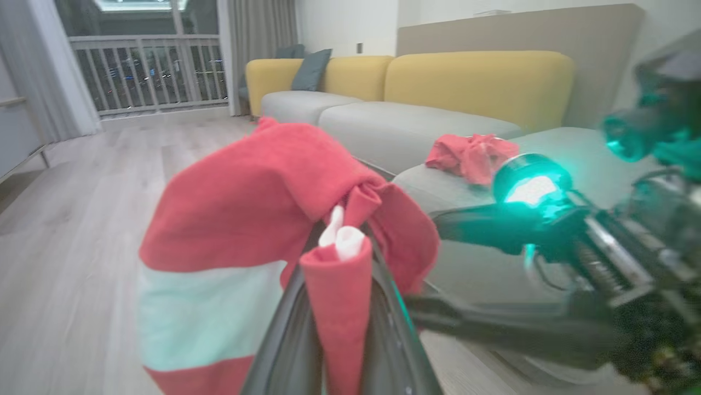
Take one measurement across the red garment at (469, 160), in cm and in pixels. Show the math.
Actual span: about 11.2 cm
Opposite edges: (463, 178), (480, 135)
Apparent span = sqrt((480 - 463)^2 + (178 - 135)^2) = 46 px
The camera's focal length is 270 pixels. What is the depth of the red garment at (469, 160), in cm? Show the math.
Distance from the camera = focal length * actual span / apparent span = 270 * 11.2 / 46 = 65.7 cm
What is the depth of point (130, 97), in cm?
327.0
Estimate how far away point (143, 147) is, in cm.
238.0
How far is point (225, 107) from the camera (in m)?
3.840
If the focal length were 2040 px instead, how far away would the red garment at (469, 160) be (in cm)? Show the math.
Distance from the camera = focal length * actual span / apparent span = 2040 * 11.2 / 46 = 496.7 cm
